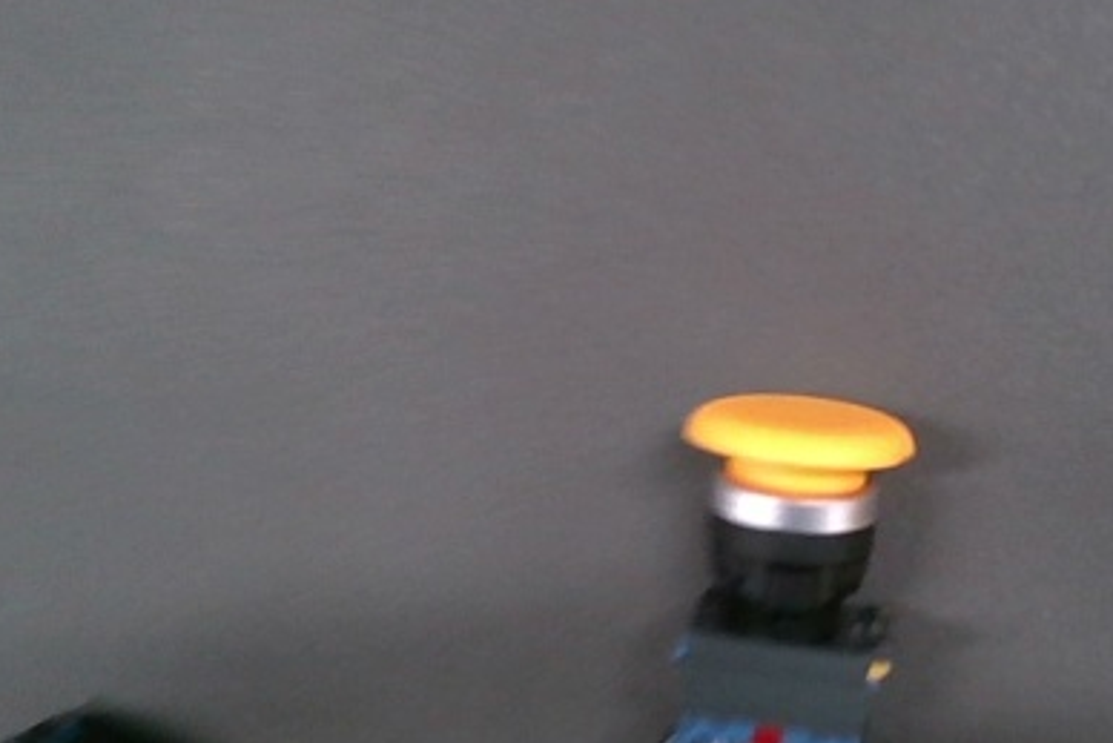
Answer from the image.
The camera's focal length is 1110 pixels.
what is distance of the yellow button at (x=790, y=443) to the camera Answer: About 0.190 metres.
